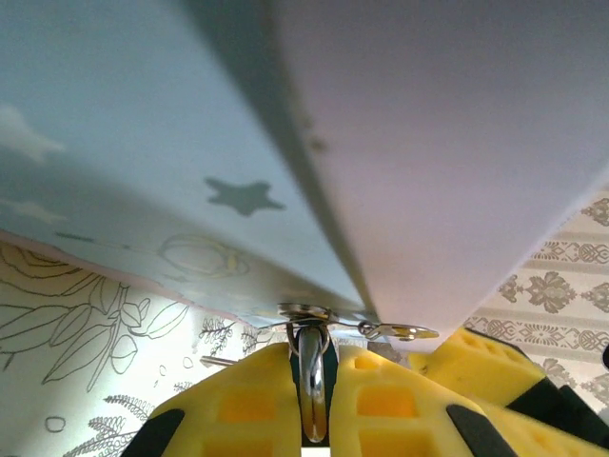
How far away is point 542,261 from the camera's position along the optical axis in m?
0.62

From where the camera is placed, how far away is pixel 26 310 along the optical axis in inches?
2.76

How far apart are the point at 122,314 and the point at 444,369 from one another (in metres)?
0.14

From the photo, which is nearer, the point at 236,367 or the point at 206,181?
the point at 206,181

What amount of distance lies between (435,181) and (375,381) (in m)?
0.05

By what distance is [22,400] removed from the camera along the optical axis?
0.07m

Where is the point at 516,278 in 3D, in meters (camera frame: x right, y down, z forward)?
(0.357, 0.085, 0.630)

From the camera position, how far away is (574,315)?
598 millimetres

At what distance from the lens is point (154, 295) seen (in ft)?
0.34

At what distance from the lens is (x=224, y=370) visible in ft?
0.25

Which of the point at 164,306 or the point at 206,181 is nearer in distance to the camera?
the point at 206,181

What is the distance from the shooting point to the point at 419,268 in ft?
0.20

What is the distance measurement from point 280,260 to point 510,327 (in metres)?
0.67

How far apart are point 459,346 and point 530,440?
50 mm

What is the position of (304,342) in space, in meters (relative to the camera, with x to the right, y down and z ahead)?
(-0.001, 0.024, 0.078)

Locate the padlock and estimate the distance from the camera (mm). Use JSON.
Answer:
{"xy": [311, 390], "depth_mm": 73}

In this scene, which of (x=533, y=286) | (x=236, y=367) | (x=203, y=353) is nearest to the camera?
(x=236, y=367)

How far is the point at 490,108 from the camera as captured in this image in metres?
0.03
